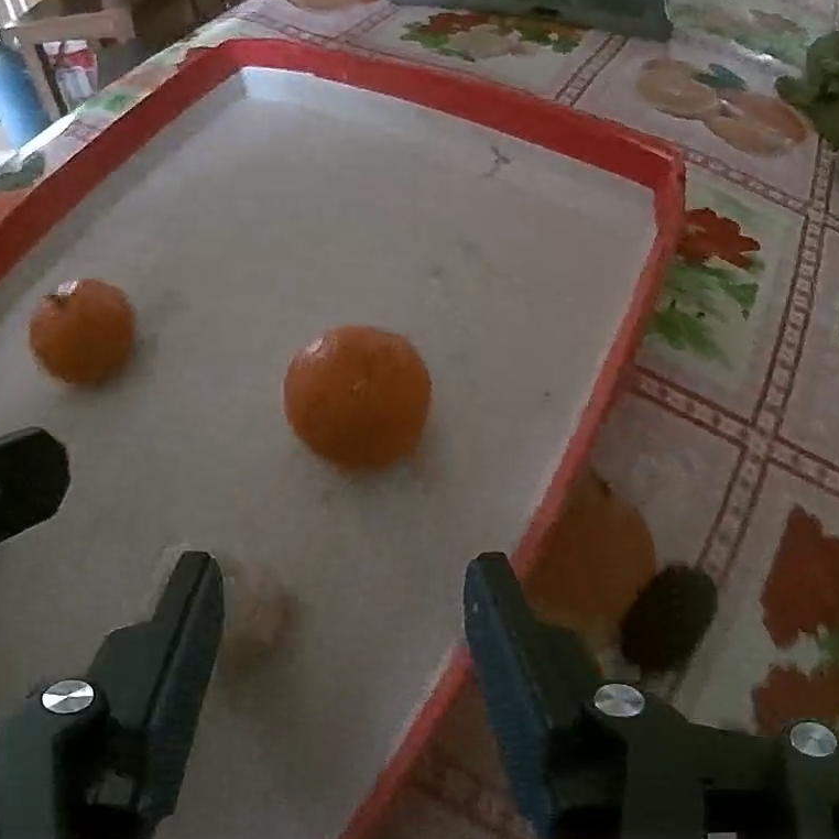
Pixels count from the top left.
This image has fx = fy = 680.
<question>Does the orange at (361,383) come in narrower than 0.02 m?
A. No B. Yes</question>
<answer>A</answer>
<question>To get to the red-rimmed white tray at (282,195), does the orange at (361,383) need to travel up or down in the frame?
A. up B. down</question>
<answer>A</answer>
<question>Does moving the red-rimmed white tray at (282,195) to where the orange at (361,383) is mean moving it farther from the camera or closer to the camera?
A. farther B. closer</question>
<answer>B</answer>
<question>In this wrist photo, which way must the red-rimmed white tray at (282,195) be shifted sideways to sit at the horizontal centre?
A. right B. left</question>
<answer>A</answer>
